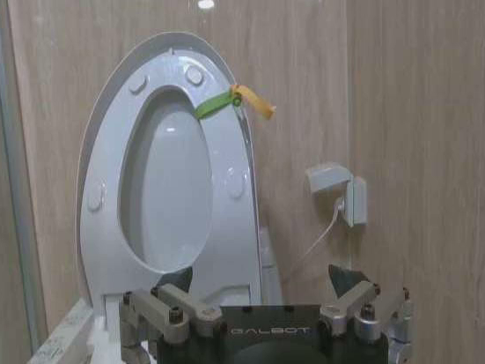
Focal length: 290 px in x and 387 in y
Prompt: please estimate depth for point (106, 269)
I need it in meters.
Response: 0.599 meters or so.

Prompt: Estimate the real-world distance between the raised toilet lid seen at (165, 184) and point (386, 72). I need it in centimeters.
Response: 53.1 centimeters

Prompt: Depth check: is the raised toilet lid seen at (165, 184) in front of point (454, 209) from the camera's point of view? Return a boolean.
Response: false

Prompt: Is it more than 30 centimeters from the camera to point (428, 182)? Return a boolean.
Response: true

